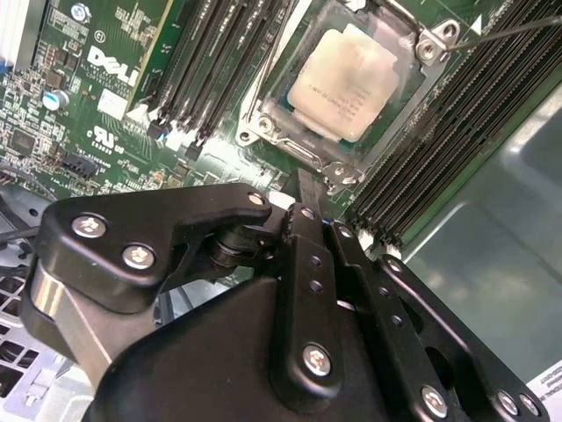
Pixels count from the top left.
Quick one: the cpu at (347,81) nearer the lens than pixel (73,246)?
No

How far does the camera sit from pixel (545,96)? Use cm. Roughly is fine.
17 cm

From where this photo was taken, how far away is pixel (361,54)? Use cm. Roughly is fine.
16 cm

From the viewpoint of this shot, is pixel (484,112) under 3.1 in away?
No

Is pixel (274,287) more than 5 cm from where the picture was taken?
Yes

